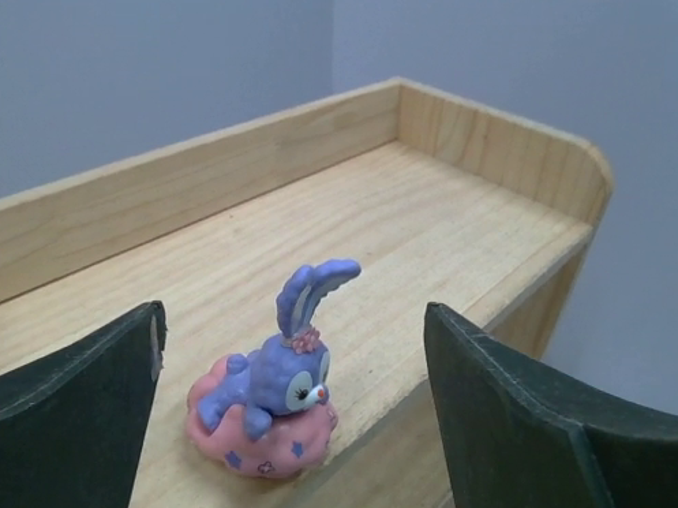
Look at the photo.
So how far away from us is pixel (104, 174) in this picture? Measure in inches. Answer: About 11.6 inches.
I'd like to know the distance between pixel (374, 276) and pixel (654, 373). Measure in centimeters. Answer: Roughly 54.7 centimeters.
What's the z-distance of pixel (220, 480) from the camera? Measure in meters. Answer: Estimated at 0.210 meters.
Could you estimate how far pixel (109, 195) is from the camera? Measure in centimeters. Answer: I'd say 29.9 centimeters.
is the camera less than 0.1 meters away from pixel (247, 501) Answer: no
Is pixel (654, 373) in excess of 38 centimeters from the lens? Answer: yes
